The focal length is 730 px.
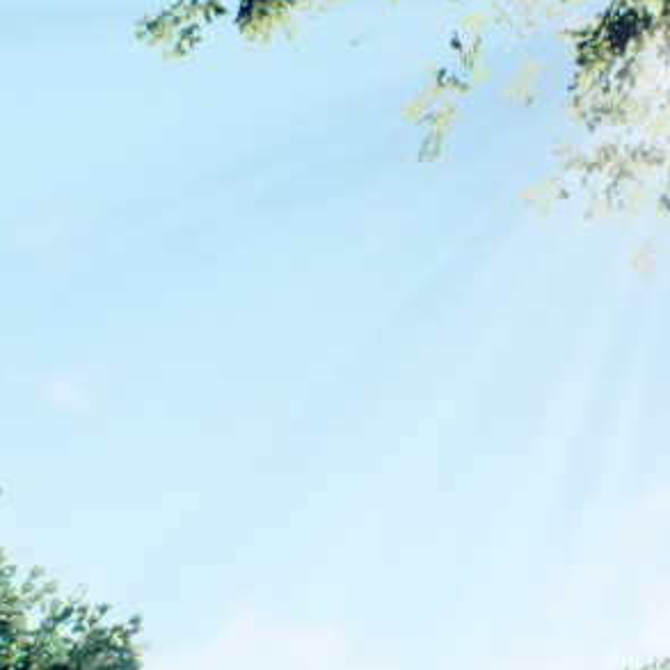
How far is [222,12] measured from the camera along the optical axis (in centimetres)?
1345

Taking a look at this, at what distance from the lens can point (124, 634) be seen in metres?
30.9

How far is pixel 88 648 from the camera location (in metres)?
32.2

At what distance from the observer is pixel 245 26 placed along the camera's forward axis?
1320 centimetres
